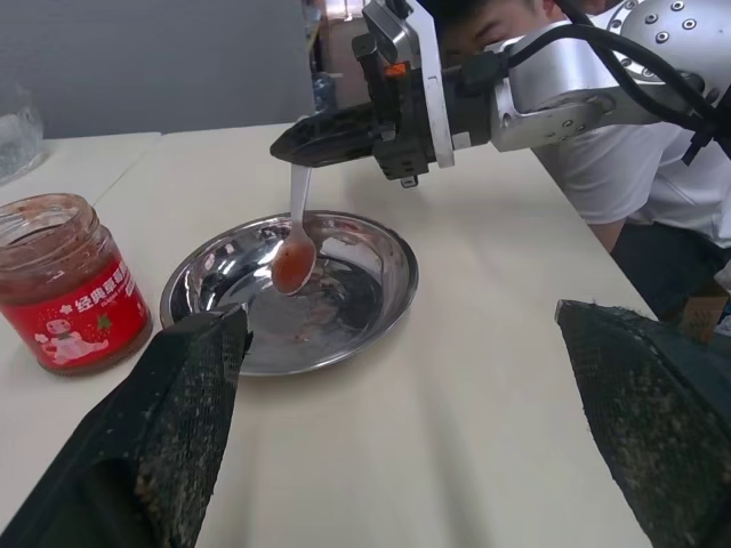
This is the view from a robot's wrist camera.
Which has more distance from the camera: the spoon at <295, 234> or the point at <323, 467>? Tell me briefly. The spoon at <295, 234>, by depth.
Which has more distance from the camera: the point at <250, 473> or the point at <633, 436>? Tell me briefly. The point at <250, 473>, by depth.
Which has more distance from the camera: the point at <712, 386> or the point at <152, 317>? Tell me briefly. The point at <152, 317>, by depth.
Does the point at <47, 248> fall at a range of less than 390 mm from the camera? Yes
I'd like the distance from the camera to the point at <5, 263>. Tell me briefly. 191 mm or so.
